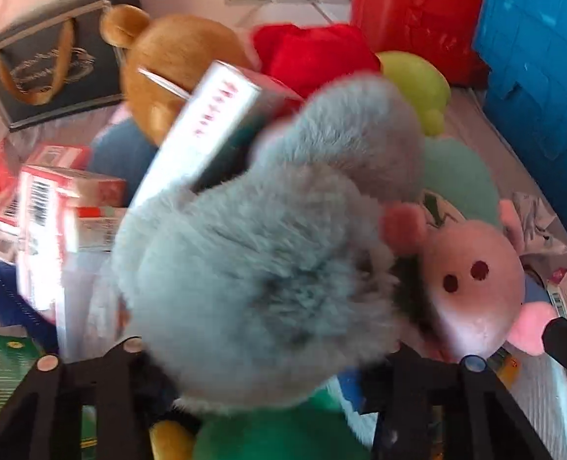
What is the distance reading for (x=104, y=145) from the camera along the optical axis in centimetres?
21.9

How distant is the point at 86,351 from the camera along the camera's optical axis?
0.14m

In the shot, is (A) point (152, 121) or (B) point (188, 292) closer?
(B) point (188, 292)

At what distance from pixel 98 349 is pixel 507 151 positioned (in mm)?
518

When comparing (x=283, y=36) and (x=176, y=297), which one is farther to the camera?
(x=283, y=36)

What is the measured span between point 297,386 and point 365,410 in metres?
0.02

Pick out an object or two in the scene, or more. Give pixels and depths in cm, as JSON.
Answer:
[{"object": "black gift bag", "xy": [53, 74], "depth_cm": 29.5}, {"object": "grey plush elephant", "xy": [274, 251], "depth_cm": 7.4}]

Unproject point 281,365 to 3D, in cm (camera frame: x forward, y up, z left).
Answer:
(7.4, -3.6, 0.0)

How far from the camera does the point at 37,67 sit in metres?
0.28

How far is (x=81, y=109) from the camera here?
0.36 meters

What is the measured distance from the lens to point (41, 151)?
0.822 feet

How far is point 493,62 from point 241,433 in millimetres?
492

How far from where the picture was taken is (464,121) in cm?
37.9

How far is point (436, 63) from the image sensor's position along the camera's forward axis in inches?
15.44

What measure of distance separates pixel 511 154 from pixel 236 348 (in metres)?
0.47

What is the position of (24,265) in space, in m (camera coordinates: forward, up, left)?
(0.169, -0.032, 0.199)

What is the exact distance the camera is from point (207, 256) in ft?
0.25

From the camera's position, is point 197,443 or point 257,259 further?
point 197,443
